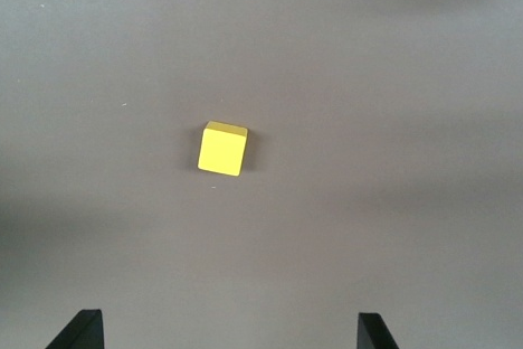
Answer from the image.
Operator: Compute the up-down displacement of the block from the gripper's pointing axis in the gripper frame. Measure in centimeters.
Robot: 4.1 cm up
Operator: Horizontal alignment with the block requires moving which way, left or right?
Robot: Left
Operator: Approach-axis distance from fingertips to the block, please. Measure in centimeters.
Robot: About 34.7 cm
